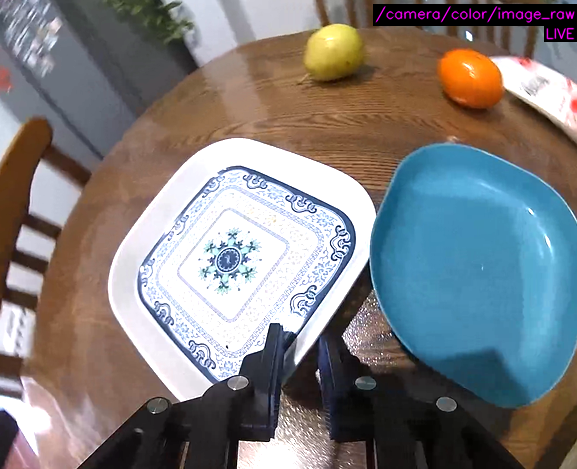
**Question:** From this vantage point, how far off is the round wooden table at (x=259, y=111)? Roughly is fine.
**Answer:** ~23 cm

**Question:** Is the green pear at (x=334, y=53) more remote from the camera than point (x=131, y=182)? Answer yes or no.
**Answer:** no

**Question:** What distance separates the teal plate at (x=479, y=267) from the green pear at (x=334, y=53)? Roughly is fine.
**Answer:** ~21 cm

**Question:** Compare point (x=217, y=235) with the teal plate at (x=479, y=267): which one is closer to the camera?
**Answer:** the teal plate at (x=479, y=267)

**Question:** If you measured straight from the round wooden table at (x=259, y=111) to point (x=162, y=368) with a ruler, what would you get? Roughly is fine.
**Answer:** ~22 cm

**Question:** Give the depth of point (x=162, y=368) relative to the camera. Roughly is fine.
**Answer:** ~12 cm

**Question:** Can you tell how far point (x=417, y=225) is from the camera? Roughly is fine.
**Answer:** ~13 cm

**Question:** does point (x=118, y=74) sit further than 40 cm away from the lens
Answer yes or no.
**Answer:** yes

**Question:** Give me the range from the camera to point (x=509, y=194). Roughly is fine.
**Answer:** ~12 cm

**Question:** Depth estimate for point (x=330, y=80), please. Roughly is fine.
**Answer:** ~23 cm

